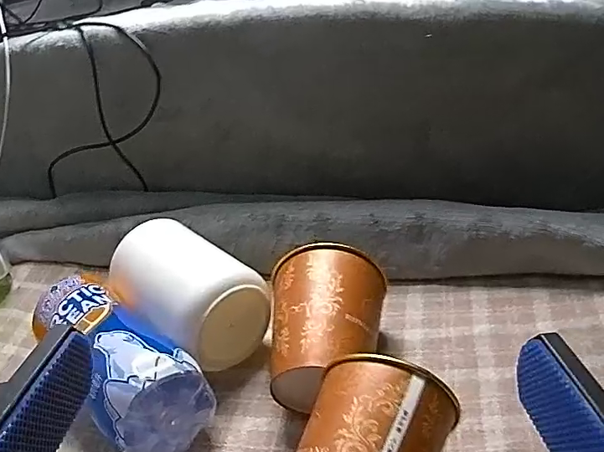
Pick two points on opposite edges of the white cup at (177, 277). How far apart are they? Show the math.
True size ≈ 11.4 cm
Edges: (125, 234), (259, 344)
Size in pixels = √((259 - 125)² + (344 - 234)²) = 173 px
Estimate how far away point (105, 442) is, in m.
0.26
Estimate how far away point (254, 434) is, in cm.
26.7
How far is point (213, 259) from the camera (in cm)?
30.8
